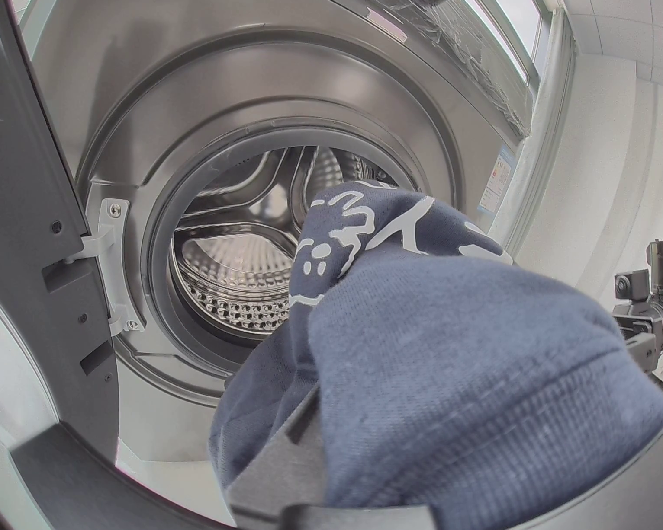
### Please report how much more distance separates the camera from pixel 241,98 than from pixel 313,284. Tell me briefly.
Estimated 0.023 m.

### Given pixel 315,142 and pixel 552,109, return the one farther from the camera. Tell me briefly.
Pixel 552,109 is deeper.

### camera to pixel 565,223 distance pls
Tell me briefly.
Close to 1.370 m.

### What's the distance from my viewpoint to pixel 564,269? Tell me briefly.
About 1.419 m from the camera.

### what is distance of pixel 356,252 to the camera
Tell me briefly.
The depth is 0.105 m.

